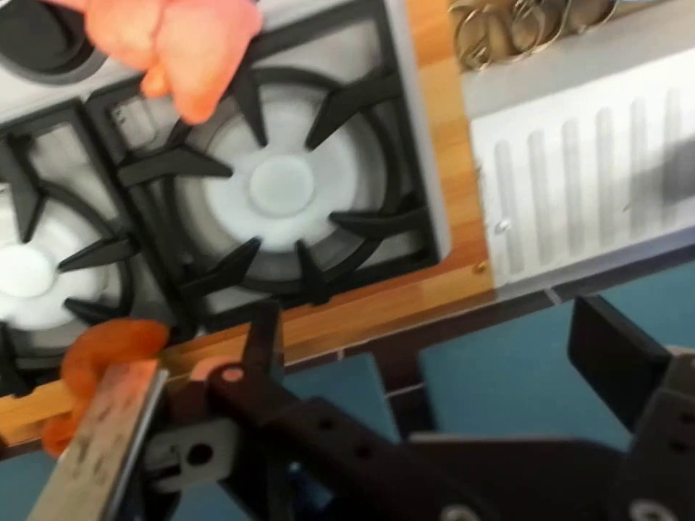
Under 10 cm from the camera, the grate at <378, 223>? No.
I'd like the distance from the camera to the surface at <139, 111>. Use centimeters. Close to 24.1 cm.
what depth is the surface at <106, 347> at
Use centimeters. That's 26.1 cm.
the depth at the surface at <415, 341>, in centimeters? 32.1 cm, roughly.
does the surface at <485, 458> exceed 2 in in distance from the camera Yes.
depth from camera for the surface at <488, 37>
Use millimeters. Roughly 338 mm from the viewpoint.
